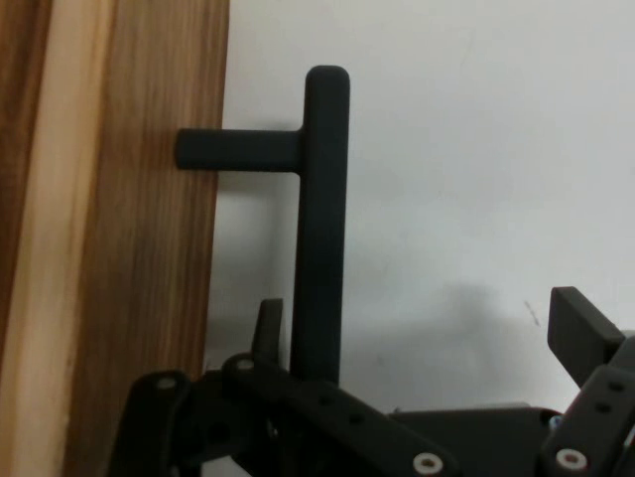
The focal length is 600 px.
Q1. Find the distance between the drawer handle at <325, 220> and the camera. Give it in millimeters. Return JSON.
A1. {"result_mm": 174}

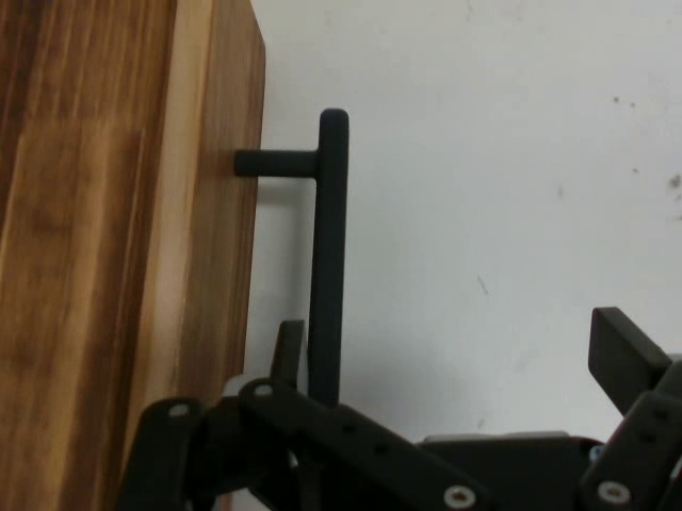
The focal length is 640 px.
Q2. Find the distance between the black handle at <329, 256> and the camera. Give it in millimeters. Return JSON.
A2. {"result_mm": 287}

